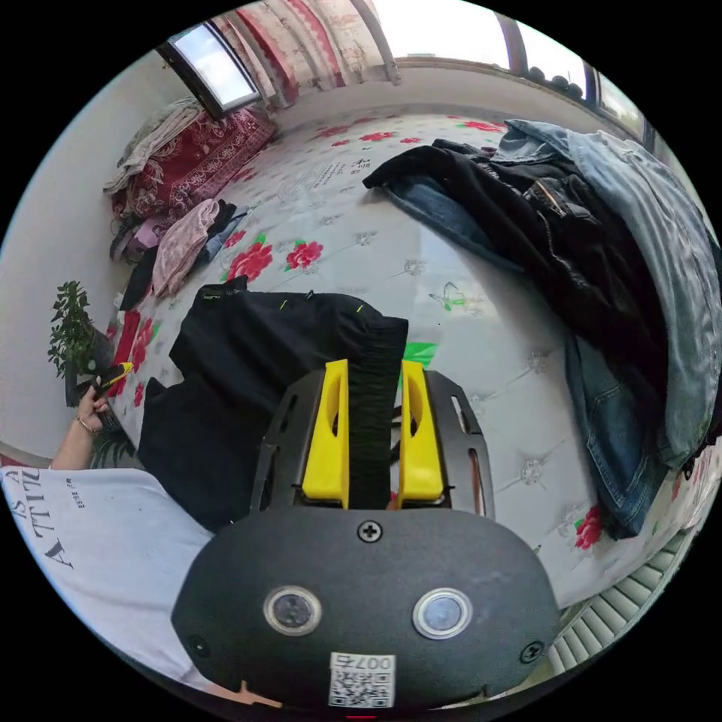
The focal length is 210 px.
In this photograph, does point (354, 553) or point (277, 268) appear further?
point (277, 268)

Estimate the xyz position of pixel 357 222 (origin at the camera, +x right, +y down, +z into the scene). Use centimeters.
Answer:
(-0.9, -30.8, 38.5)

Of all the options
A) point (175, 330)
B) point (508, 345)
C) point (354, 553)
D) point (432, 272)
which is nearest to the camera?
point (354, 553)

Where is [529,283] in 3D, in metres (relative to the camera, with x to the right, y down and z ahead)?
(0.273, -0.137, 0.263)

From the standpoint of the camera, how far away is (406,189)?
34.7 centimetres

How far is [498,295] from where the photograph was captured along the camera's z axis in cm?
27.3

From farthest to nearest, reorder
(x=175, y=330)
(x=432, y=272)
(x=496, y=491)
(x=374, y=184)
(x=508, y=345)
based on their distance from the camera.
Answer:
(x=175, y=330) → (x=374, y=184) → (x=432, y=272) → (x=508, y=345) → (x=496, y=491)

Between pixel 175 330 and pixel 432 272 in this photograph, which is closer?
pixel 432 272

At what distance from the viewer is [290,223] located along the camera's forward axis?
443mm

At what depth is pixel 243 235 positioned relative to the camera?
490 millimetres

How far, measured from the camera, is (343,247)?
1.214ft

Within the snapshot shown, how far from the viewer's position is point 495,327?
262 millimetres

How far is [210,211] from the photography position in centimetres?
45.4

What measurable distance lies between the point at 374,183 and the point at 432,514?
567 millimetres

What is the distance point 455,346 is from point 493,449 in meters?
0.14

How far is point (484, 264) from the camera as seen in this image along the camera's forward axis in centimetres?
29.2

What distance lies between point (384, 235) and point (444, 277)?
0.15 m

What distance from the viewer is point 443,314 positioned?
28.6cm

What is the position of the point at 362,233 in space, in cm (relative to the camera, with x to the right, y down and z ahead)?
(0.0, -26.7, 37.1)

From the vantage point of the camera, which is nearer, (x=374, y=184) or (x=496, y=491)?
(x=496, y=491)

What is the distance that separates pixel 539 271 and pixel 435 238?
0.639 ft

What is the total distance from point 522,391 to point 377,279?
27.4cm

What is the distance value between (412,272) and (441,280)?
0.05 metres
